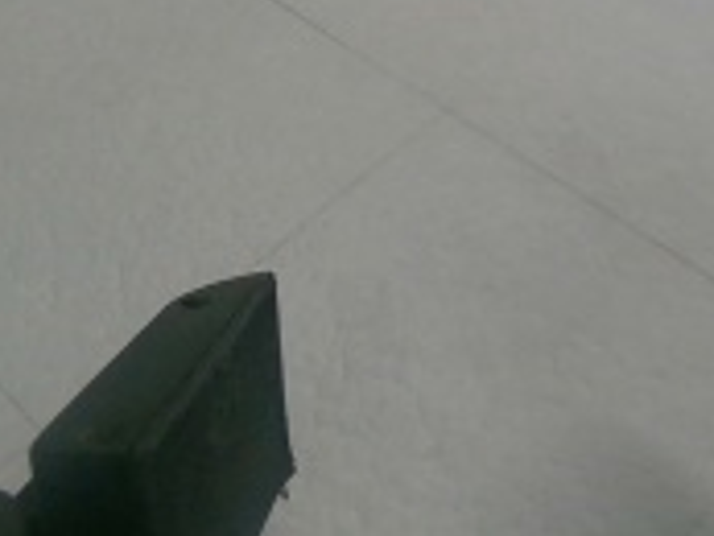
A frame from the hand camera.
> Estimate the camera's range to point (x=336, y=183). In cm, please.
Somewhere near 17.6 centimeters.
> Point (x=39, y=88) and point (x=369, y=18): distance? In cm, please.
7.1 centimeters
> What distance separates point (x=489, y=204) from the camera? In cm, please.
It's about 16.8 centimeters away.
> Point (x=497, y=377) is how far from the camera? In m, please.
Its depth is about 0.148 meters.
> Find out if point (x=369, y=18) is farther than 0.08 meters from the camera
yes
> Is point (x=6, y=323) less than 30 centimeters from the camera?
yes
